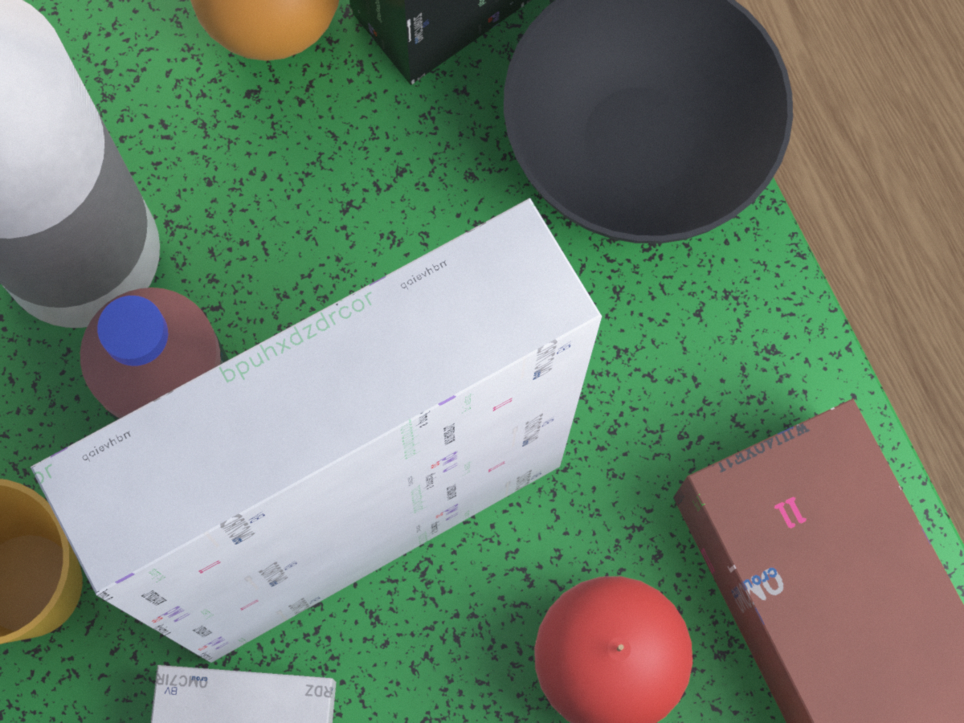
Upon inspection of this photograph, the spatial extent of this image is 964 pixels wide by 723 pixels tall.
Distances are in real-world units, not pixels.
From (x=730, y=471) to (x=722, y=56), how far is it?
0.245 meters

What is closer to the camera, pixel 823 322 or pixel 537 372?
pixel 537 372

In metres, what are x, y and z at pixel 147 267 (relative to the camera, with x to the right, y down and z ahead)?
(-0.180, -0.050, 0.954)

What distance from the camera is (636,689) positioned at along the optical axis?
0.852 m

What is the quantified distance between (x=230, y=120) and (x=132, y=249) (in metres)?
0.119

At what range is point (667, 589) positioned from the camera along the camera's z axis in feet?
3.059

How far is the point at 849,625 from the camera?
2.837 feet

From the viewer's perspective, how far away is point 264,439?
0.646 metres

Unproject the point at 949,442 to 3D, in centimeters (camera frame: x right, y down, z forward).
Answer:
(44.8, 7.7, 169.5)

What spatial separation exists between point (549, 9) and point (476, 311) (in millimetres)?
343

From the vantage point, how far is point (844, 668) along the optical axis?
0.860 m

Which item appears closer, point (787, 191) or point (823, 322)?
point (823, 322)

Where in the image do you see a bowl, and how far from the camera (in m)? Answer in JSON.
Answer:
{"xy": [648, 114], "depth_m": 0.994}

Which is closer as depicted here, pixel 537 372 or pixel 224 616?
pixel 537 372

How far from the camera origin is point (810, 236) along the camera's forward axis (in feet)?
5.725

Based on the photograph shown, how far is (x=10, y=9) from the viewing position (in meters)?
0.737

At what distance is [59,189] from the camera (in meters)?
0.788

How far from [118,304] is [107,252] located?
8.4 cm
